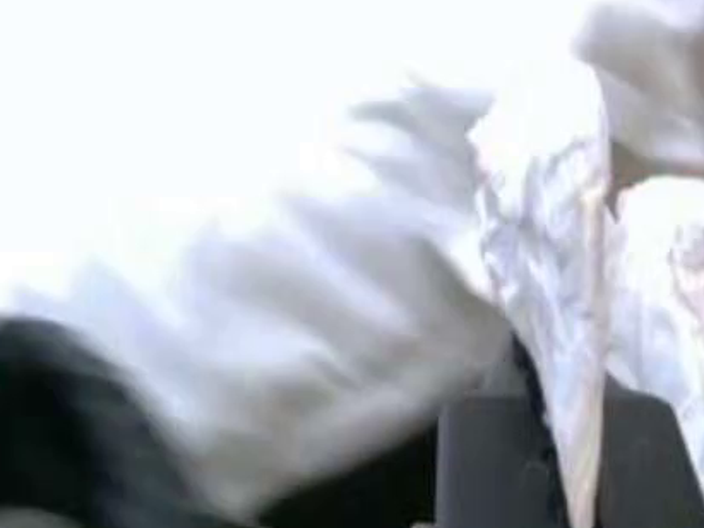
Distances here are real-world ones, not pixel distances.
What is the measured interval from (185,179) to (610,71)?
29.6cm

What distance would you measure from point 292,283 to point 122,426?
25.8 cm

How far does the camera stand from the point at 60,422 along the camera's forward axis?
34.4 cm

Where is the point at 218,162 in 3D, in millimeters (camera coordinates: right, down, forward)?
(-85, -49, 577)

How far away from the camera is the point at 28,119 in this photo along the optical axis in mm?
648

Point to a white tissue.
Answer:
[593, 258]

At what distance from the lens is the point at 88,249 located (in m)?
0.528

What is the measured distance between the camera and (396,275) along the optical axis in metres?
0.600

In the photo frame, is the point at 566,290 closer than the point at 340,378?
Yes

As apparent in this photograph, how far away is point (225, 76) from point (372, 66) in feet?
0.422

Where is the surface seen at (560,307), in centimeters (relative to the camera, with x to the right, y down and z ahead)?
(3.2, 0.5, 12.3)

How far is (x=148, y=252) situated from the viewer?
21.25 inches

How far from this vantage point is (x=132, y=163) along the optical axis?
1.849 ft

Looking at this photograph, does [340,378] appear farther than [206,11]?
No

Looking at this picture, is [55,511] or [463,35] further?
[463,35]

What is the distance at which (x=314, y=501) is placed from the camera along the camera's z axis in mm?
615

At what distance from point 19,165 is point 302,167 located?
17.6 cm

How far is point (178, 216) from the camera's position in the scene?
1.817ft
